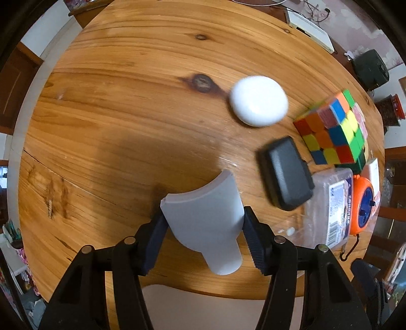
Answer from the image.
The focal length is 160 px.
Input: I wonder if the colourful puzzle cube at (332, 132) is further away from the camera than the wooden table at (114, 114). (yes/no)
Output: no
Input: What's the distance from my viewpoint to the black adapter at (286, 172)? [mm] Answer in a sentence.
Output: The range from the camera to the black adapter at (286, 172) is 112 mm.
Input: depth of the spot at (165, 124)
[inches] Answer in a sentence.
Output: The distance from the camera to the spot at (165, 124) is 4.9 in.
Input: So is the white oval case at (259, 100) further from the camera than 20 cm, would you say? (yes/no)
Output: no
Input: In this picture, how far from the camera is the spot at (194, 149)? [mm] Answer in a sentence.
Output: Looking through the camera, the spot at (194, 149) is about 125 mm away.
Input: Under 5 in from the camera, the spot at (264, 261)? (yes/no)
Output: yes
